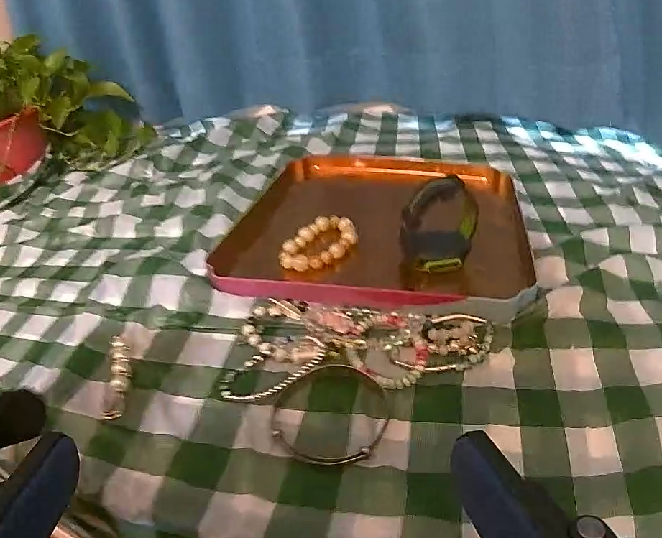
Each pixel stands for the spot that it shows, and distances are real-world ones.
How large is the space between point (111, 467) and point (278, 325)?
14.0cm

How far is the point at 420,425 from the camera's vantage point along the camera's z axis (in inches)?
8.52

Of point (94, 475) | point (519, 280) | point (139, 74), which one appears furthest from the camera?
point (139, 74)

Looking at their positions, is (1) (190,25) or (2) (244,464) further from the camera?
(1) (190,25)

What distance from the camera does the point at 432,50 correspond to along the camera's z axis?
57.6 cm

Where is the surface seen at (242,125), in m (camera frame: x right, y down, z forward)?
(-0.134, -0.230, 0.668)

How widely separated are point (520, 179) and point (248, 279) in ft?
1.107

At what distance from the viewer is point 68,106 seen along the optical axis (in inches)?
22.88

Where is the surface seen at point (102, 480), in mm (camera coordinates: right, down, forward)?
(-118, 112, 191)

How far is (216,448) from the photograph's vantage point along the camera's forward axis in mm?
211

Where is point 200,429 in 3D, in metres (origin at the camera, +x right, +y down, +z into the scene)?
(-0.069, 0.087, 0.221)

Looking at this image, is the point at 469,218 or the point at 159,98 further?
the point at 159,98

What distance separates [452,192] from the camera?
311 millimetres

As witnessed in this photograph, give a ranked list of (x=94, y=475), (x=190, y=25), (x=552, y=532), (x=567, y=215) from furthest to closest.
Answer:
(x=190, y=25), (x=567, y=215), (x=94, y=475), (x=552, y=532)

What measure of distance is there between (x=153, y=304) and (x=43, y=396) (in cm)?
11.2

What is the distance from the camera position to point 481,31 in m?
0.542

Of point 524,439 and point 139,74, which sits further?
point 139,74

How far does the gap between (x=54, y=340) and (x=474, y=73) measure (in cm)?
62.1

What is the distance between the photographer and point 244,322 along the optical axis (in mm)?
297

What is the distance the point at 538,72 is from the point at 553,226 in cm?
30.9

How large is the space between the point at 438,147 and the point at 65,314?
48.2 centimetres

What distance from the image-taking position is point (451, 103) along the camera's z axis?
61.8 cm

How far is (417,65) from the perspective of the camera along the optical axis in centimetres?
60.8
